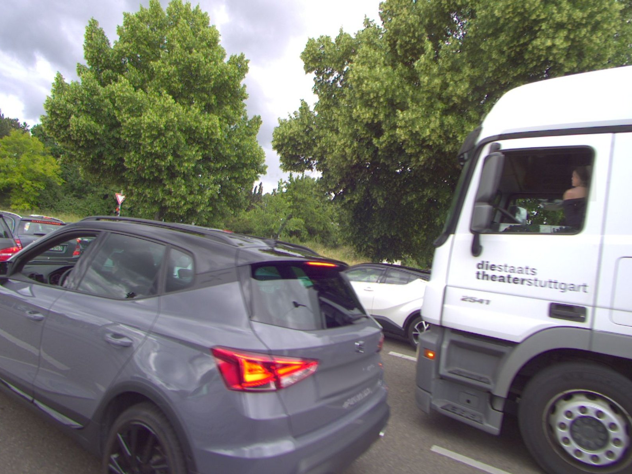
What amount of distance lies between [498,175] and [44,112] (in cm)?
1710

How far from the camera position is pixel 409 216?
1375 centimetres

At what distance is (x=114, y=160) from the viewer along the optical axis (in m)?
16.9

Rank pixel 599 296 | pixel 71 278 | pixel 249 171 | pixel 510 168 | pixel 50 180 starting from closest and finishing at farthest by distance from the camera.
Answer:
pixel 599 296
pixel 71 278
pixel 510 168
pixel 249 171
pixel 50 180

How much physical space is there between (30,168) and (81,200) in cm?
909

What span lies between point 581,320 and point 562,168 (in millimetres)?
2764

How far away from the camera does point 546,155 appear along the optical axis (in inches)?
133

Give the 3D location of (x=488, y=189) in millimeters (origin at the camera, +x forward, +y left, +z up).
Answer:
(3239, -1416, 371)

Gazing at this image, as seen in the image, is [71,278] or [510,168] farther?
[510,168]

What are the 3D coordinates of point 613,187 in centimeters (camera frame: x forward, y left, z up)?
(307, -230, 37)

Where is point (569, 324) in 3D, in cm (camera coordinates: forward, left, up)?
(311, -201, -67)

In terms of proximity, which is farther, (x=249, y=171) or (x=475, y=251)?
(x=249, y=171)

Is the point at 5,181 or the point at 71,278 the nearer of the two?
the point at 71,278

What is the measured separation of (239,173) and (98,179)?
714 cm

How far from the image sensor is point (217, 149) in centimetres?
1896

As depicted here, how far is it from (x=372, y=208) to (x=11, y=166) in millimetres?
62203

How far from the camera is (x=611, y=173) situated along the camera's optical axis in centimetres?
309

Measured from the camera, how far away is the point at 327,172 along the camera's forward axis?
36.9 feet

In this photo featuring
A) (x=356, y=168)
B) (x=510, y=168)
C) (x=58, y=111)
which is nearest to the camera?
(x=510, y=168)

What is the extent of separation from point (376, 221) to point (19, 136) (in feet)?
212

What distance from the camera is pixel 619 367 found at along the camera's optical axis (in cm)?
377

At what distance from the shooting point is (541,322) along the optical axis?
3205 mm

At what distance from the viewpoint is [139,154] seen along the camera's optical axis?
53.5 ft
